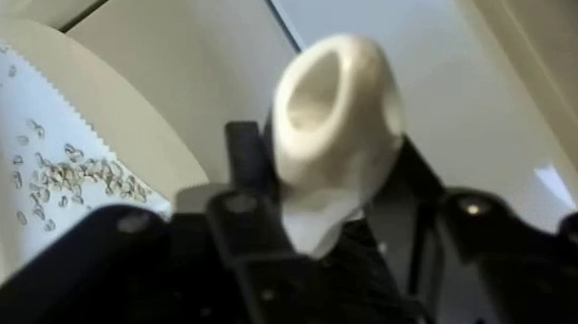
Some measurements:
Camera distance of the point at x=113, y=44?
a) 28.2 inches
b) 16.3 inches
b) 16.3 inches
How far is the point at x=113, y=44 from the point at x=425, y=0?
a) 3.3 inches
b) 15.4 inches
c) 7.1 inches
c) 7.1 inches
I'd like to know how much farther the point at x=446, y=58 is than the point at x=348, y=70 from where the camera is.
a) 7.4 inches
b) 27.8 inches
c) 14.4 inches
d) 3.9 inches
a) 7.4 inches
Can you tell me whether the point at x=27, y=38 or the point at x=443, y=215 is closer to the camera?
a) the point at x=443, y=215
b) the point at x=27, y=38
a) the point at x=443, y=215
